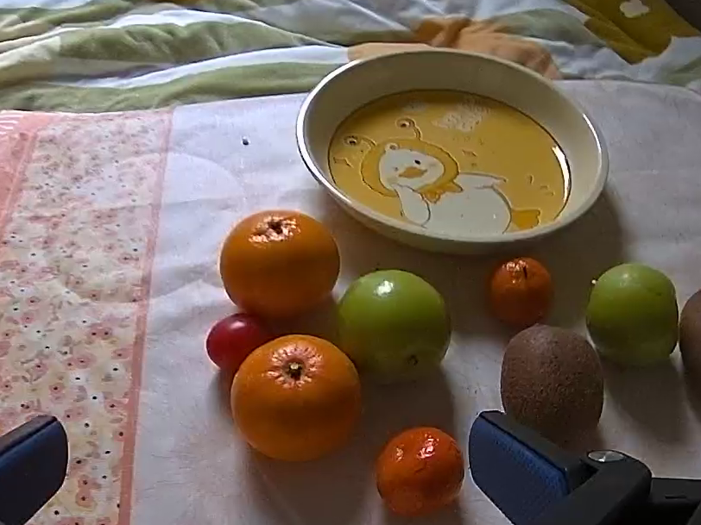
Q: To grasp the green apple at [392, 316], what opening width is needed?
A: 5.3 centimetres
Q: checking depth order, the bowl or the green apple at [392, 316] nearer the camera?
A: the green apple
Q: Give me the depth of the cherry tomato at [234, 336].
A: 31.5 centimetres
